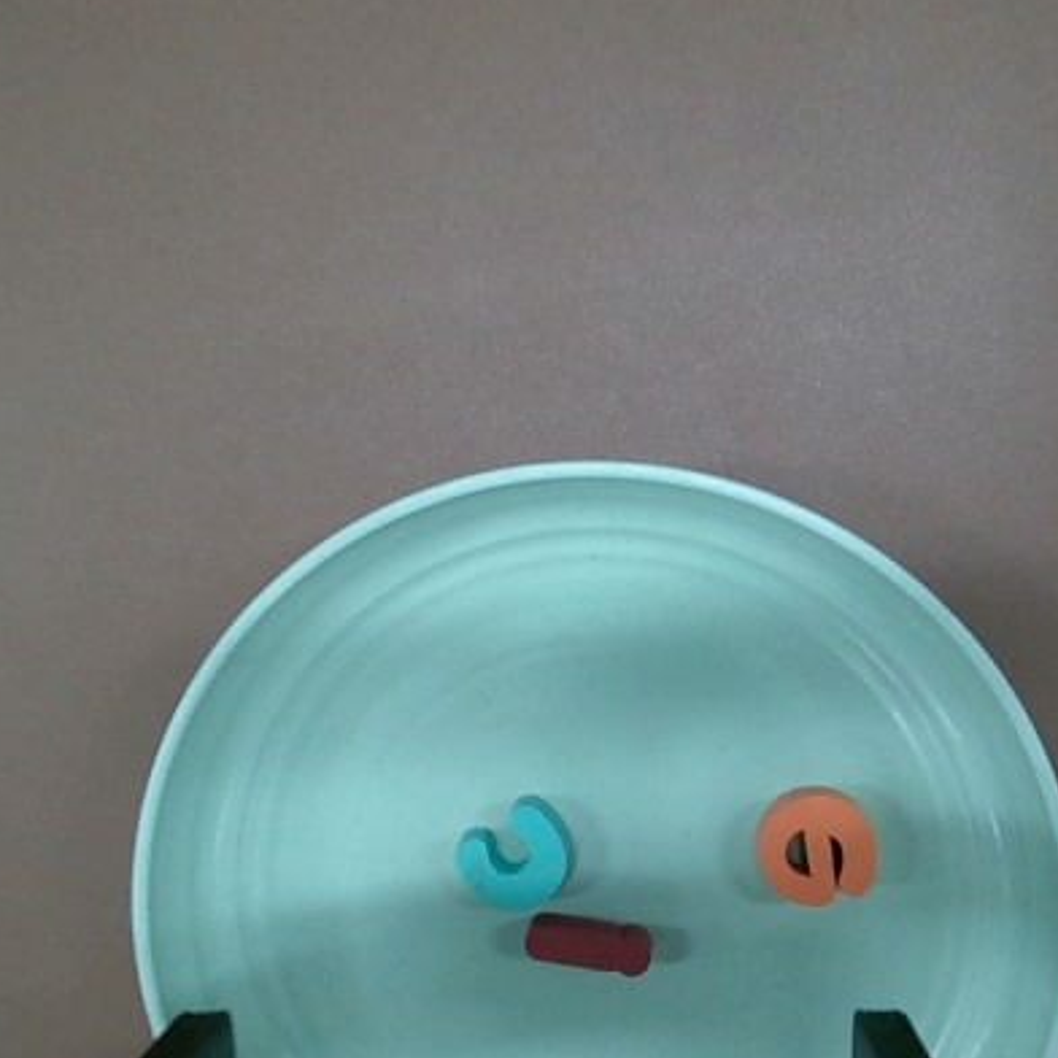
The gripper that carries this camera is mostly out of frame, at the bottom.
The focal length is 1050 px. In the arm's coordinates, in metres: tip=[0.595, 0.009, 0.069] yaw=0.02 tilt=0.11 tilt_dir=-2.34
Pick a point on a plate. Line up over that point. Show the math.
Plate: pixel (638, 646)
Spot straight below the gripper: (592, 858)
Error right in the image ≈ 0.011 m
Error up in the image ≈ 0.049 m
Image right, in the arm's axes = (cos(yaw), sin(yaw)) = (cos(0.02), sin(0.02)) = (1.000, 0.020)
Image up, in the arm's axes = (-sin(yaw), cos(yaw)) = (-0.020, 1.000)
Move = error right * image right + error up * image up = 0.011 * (1.000, 0.020) + 0.049 * (-0.020, 1.000) = (0.010, 0.049) m
Goal = tip + move = (0.595, 0.009) + (0.010, 0.049) = (0.605, 0.058) m
Length of the move = sqrt(0.010^2 + 0.049^2) = 0.050 m
Already lined up (within 0.02 m)? 0.050 >= 0.02, so no
